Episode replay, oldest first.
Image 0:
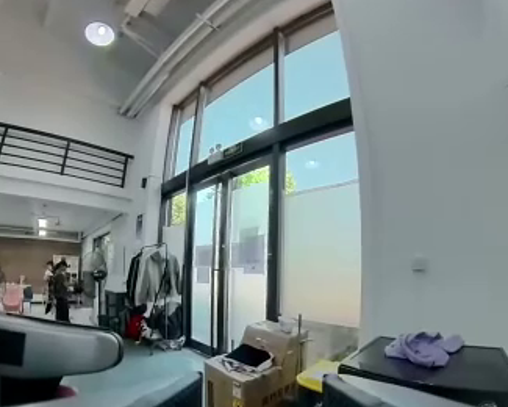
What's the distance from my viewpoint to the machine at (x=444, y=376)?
About 0.45 metres
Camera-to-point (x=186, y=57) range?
About 4.02 metres
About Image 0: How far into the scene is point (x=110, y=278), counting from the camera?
About 3.95 metres
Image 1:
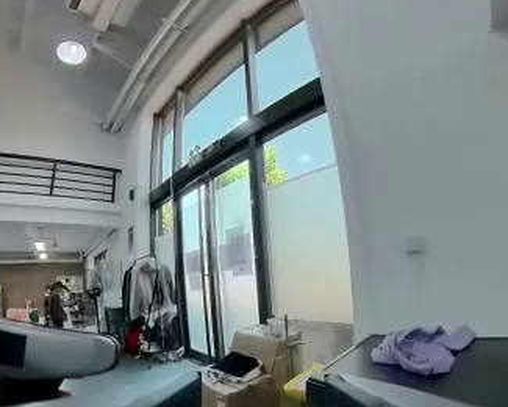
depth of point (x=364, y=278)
About 1.18 metres
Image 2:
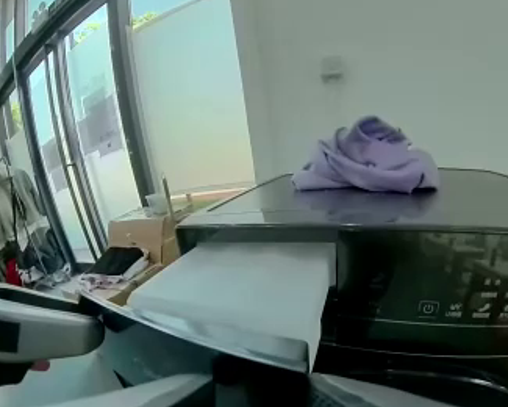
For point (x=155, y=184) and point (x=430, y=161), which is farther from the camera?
Point (x=155, y=184)
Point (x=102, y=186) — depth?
About 1.91 metres
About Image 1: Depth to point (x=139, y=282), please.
About 2.85 metres
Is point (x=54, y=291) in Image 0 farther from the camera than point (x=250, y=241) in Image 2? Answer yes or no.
Yes
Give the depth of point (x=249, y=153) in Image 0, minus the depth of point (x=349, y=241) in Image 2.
2.70 metres
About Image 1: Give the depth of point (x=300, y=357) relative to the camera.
About 1.39 metres
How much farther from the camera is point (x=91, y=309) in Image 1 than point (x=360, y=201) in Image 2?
3.42 metres
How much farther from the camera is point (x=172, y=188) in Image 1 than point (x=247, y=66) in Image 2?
2.62 metres
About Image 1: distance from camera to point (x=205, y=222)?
About 2.89 metres
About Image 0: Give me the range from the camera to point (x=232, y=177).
About 3.15 metres
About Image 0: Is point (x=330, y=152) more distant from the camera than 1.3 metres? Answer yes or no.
Yes
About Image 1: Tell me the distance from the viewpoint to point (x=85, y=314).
About 3.71 metres
